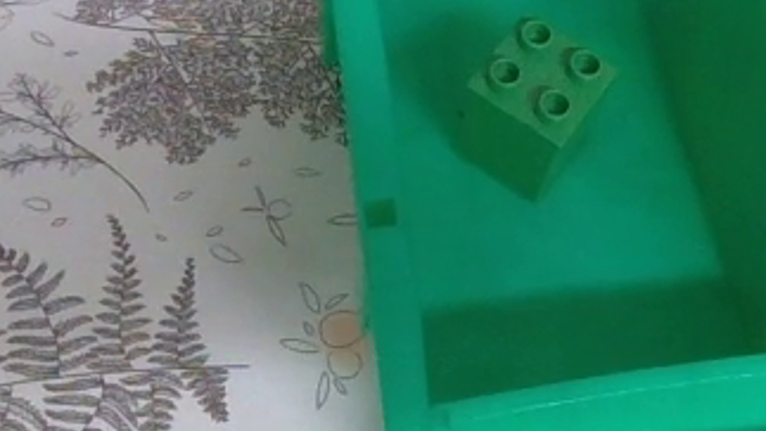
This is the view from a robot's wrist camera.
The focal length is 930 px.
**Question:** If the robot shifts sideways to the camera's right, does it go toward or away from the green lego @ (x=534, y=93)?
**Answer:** toward

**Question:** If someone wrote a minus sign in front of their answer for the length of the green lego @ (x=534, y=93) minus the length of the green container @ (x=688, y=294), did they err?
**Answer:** no

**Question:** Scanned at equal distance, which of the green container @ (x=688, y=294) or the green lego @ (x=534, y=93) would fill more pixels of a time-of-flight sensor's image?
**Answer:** the green container

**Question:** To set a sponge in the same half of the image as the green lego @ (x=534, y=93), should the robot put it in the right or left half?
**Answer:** right

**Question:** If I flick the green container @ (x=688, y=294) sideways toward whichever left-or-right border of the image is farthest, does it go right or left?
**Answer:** left

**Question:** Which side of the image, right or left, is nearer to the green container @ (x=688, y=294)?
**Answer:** right

